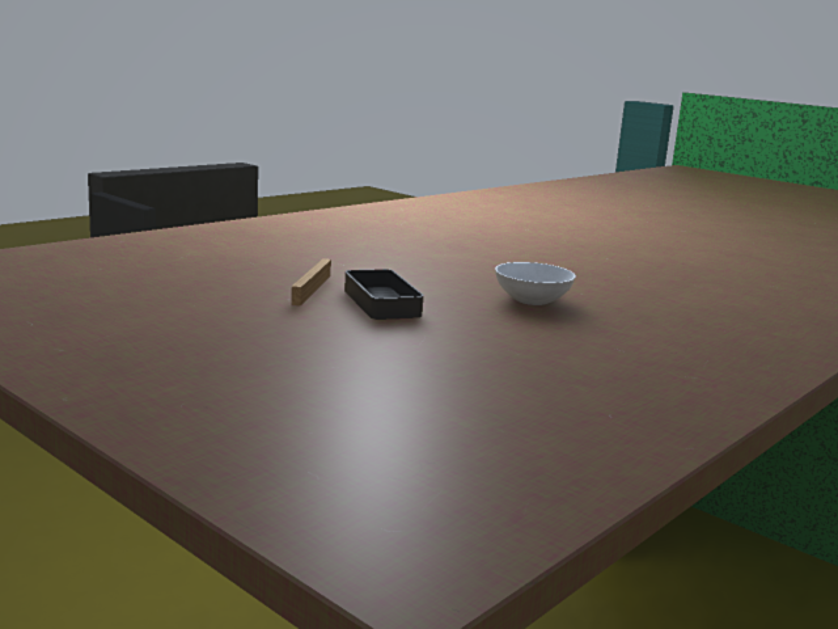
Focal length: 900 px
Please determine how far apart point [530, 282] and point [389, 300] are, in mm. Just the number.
162
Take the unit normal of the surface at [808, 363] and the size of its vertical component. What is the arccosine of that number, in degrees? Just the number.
0
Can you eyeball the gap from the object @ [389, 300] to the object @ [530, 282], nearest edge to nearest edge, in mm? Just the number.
102
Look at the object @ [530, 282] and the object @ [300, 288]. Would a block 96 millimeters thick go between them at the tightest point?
Yes.
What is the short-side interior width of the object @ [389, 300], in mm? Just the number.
53
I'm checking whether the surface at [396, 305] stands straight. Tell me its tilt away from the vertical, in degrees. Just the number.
0
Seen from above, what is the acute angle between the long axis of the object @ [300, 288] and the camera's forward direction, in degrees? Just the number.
8
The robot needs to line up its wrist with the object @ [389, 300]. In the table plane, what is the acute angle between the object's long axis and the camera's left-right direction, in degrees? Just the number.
70
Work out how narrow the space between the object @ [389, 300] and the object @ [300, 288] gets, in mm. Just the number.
30
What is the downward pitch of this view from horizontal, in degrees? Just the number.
17
